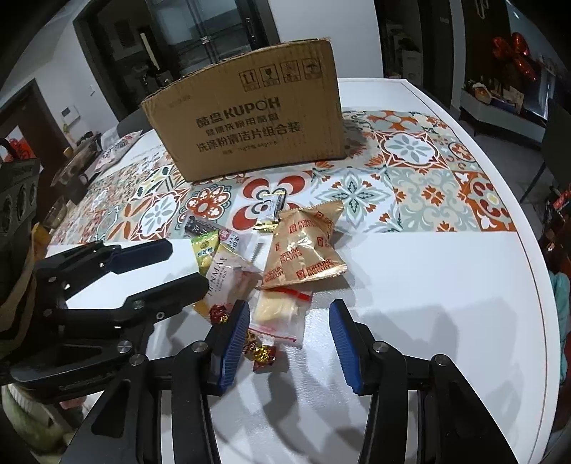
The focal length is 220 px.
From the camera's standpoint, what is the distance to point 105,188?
0.469 meters

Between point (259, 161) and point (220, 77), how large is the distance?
4.81 inches

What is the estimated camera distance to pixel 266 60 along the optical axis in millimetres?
155

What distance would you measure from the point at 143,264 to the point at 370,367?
16.6 centimetres

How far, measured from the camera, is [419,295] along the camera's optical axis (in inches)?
5.82

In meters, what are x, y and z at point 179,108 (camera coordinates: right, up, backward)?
(-0.128, 0.160, -0.197)

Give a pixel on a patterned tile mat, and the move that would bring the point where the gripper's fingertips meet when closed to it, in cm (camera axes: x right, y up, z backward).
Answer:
(410, 171), offset (14.5, 12.5, -9.4)

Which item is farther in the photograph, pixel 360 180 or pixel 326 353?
pixel 360 180

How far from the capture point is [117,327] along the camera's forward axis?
77mm

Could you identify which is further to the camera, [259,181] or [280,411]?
[259,181]

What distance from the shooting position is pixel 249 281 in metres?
0.173

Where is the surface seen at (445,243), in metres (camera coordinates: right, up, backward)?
(0.143, 0.002, -0.165)

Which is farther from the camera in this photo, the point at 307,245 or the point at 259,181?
the point at 259,181

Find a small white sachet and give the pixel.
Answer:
(273,205)

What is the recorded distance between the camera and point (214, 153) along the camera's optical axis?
0.840 feet

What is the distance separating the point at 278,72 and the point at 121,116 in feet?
7.006

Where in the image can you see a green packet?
(205, 246)

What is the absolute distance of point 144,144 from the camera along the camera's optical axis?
588 millimetres

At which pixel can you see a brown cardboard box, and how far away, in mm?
[246, 111], 206 mm

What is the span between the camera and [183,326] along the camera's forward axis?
6.98 inches

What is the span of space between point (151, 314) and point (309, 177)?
0.218m

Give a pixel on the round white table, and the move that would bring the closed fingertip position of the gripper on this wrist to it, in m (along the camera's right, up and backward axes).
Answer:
(428, 286), offset (0.112, 0.004, -0.020)
